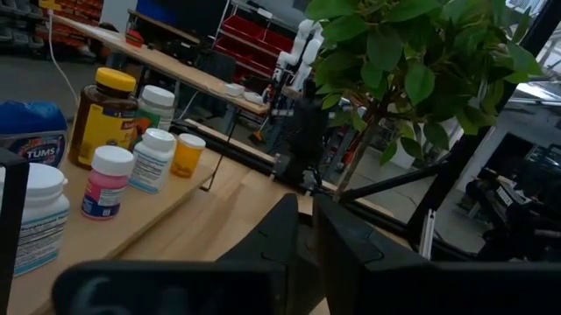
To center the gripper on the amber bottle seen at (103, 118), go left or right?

Left.

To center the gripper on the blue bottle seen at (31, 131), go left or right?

Left.

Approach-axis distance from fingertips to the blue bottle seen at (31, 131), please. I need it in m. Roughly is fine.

0.18 metres.

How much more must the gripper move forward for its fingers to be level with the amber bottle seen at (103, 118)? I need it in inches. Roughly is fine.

11 inches.

